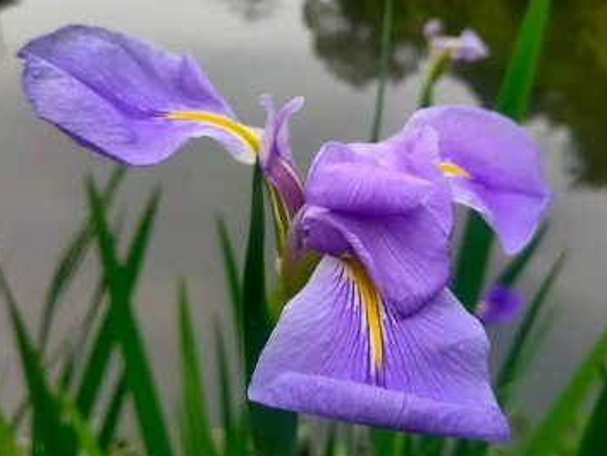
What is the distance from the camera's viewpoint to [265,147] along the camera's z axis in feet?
0.79

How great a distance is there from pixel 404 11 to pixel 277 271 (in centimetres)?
274

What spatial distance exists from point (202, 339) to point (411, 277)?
97 centimetres

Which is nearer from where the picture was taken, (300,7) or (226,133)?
(226,133)

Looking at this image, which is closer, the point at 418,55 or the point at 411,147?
the point at 411,147

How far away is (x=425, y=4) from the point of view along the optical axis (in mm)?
2867

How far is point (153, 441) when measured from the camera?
0.38m

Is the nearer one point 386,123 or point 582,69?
point 386,123

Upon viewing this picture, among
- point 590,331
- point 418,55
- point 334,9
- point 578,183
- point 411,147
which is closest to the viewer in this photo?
point 411,147

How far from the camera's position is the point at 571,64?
2407 millimetres

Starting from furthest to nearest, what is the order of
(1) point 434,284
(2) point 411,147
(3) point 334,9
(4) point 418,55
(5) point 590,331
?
(3) point 334,9, (4) point 418,55, (5) point 590,331, (2) point 411,147, (1) point 434,284

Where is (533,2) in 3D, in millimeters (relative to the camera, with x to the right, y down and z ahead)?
(120, -117, 416)

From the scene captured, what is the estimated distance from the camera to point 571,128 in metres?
1.96

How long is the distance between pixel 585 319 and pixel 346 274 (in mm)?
1164

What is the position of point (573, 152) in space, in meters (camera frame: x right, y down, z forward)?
(0.61, -0.17, 1.83)

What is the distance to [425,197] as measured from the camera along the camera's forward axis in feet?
0.68

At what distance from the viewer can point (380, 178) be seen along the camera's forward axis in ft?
0.67

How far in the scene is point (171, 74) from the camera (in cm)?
26

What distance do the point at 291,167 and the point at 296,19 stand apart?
5.19ft

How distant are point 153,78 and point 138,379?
0.16 m

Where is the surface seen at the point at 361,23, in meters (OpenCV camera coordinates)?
(0.17, -0.59, 2.36)

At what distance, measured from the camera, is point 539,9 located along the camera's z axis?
414 mm

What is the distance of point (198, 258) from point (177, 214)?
7 cm
